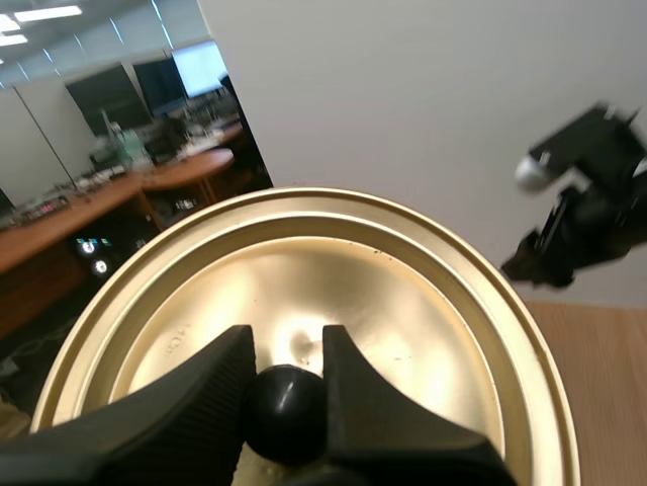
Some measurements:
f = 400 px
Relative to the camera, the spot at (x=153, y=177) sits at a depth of 2.23m.
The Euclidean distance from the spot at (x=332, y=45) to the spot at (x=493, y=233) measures 0.36m.
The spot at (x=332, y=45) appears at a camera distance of 0.53m.
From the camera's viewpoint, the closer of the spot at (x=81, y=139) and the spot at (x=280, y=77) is the spot at (x=280, y=77).
